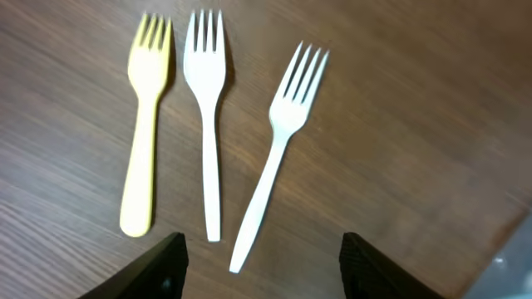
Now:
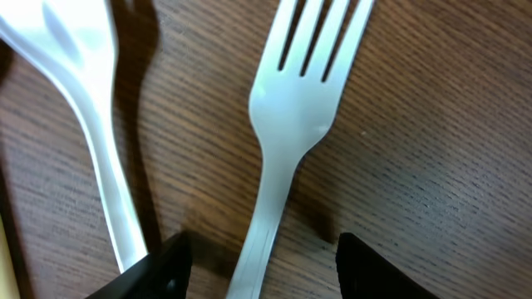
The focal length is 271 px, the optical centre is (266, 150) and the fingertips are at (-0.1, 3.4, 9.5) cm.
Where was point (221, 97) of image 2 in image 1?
[258, 106]
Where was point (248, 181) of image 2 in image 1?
[265, 146]
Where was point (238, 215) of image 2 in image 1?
[259, 162]
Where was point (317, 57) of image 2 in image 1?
[299, 93]
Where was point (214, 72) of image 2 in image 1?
[256, 95]
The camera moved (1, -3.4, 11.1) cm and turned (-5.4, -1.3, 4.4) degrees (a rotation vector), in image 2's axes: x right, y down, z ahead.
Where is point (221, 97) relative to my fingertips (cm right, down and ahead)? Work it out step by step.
In image 1: (258, 106)
Lens distortion: small
Without the rotation = (258, 106) rotated by (5.4, 1.3, -4.4) degrees = (260, 80)
Shift in x = 260 - 221 = 39 px
Pixels from centre = 260 - 266 = -6 px
Depth = (focal length * move right - pixels from centre * move ahead) / shift = (271 * 1 - (-6) * 11.1) / 39 = (271 - (-66.6)) / 39 = 337.6 / 39 = 8.7 cm
Right of the camera = (x - centre x) * depth / focal length = (221 - 266) * 8.7 / 271 = -1.4 cm
Down from the camera = (y - centre y) * depth / focal length = (97 - 150) * 8.7 / 271 = -1.7 cm
Offset = (right, down, depth) - fingertips = (-1.4, -1.7, 8.7) - (-0.1, 3.4, 9.5) = (-1.3, -5.1, -0.8) cm
Would closing now pinch that exact spot? no
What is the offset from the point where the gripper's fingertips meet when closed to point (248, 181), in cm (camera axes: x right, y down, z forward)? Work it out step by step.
In image 1: (265, 146)
Lens distortion: small
Without the rotation = (265, 146) rotated by (5.4, 1.3, -4.4) degrees = (270, 120)
Shift in y = 120 - 181 = -61 px
Pixels from centre = 120 - 150 = -30 px
Depth = (focal length * move down - pixels from centre * move ahead) / shift = (271 * (-3.4) - (-30) * 11.1) / (-61) = (-921.4 - (-333)) / (-61) = -588.4 / (-61) = 9.6 cm
Right of the camera = (x - centre x) * depth / focal length = (248 - 266) * 9.6 / 271 = -0.6 cm
Down from the camera = (y - centre y) * depth / focal length = (181 - 150) * 9.6 / 271 = 1.1 cm
Offset = (right, down, depth) - fingertips = (-0.6, 1.1, 9.6) - (-0.1, 3.4, 9.5) = (-0.5, -2.3, 0.1) cm
Would closing now pinch that exact spot? no
